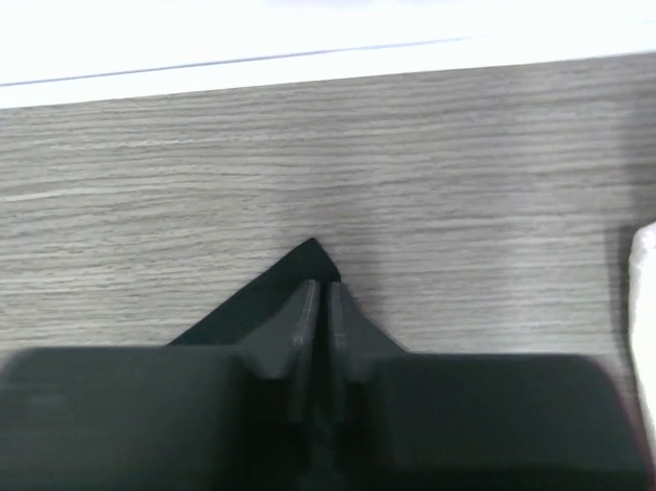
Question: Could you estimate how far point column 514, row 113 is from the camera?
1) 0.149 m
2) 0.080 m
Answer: 1) 0.149 m

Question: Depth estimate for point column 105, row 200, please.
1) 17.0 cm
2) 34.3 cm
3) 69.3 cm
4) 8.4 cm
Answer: 1) 17.0 cm

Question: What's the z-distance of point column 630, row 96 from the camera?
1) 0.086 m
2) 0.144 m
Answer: 2) 0.144 m

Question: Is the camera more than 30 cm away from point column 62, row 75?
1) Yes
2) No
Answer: 2) No

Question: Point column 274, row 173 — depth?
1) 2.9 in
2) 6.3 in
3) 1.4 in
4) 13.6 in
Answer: 2) 6.3 in

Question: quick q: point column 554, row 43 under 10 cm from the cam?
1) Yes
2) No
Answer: 2) No

